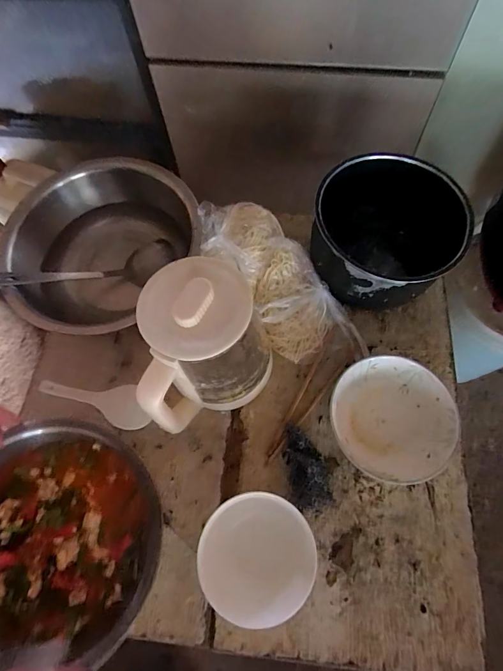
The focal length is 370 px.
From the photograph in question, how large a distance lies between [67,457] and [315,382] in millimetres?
370

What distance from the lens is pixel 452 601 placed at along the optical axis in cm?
46.7

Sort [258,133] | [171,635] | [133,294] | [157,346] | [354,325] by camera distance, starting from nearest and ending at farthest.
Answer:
[157,346]
[171,635]
[354,325]
[133,294]
[258,133]

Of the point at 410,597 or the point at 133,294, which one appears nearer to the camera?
the point at 410,597

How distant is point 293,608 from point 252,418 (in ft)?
0.794

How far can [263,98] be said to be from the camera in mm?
787

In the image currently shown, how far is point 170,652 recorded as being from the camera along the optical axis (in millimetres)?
887

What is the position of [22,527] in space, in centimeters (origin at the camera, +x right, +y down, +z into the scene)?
(-27.0, 22.6, 43.4)

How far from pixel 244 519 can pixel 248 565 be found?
5.0 cm

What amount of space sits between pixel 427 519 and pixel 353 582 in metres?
0.133

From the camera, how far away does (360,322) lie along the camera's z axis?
611mm

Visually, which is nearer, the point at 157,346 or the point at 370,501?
the point at 157,346

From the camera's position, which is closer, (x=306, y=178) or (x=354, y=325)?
(x=354, y=325)

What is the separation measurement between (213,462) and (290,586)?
191mm

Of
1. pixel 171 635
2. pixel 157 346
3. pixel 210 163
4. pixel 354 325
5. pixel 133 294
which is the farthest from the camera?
pixel 210 163

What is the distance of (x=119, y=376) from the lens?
2.044ft

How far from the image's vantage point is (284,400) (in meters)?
0.583

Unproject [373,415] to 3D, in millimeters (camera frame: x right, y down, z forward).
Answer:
(186, 122, 559)

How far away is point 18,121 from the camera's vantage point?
1042 mm

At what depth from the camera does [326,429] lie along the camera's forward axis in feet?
1.834

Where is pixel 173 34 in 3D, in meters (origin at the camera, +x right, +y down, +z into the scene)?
(-0.186, -0.722, 0.886)

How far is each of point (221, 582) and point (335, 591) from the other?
156 millimetres

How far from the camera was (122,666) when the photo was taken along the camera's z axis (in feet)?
2.810
